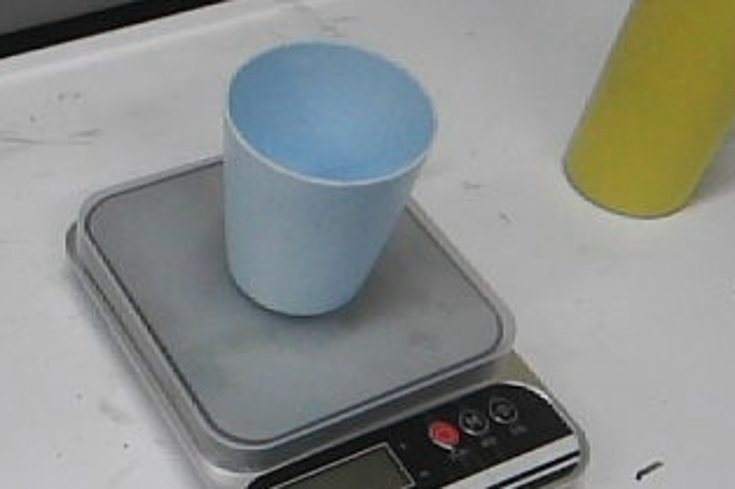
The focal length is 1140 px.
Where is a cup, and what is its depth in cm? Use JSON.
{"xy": [331, 125], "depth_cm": 44.2}
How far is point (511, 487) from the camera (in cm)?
43.6
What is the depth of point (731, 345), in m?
0.516
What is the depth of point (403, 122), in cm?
41.7
